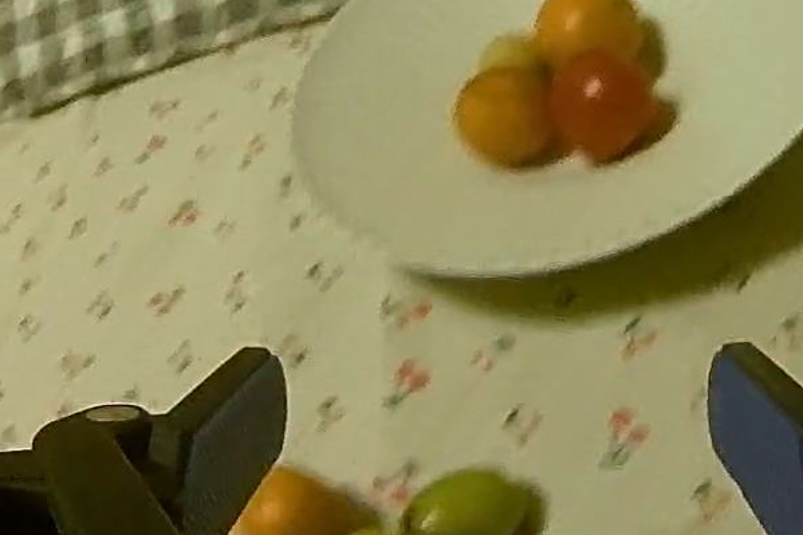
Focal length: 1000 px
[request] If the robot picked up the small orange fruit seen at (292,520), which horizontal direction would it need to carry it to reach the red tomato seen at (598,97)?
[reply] Right
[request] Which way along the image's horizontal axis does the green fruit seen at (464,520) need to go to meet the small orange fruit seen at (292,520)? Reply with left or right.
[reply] Left
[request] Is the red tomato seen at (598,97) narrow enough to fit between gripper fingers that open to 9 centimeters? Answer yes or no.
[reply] Yes
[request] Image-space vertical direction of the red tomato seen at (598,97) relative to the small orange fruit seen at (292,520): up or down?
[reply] Up
